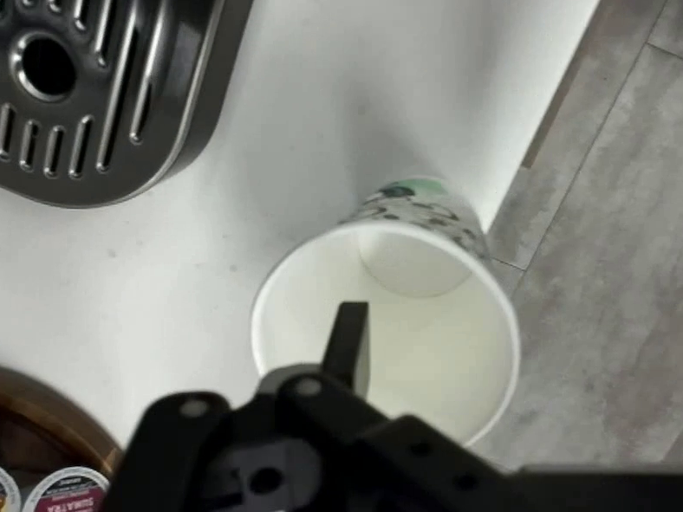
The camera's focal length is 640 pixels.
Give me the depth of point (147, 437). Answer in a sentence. Measured from the camera, point (147, 437) is 10.4 cm away.
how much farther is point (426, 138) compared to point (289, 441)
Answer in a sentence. From the viewpoint, point (426, 138) is farther than point (289, 441) by approximately 17.8 cm.
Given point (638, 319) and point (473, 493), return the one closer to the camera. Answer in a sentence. Between point (638, 319) and point (473, 493), the one more in the foreground is point (473, 493).
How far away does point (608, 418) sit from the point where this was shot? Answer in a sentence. The depth of point (608, 418) is 127.1 cm.
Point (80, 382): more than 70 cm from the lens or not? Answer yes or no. no
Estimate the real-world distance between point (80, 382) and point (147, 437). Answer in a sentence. Measured in 3D, the distance from point (80, 382) to point (147, 437) is 31.3 cm.
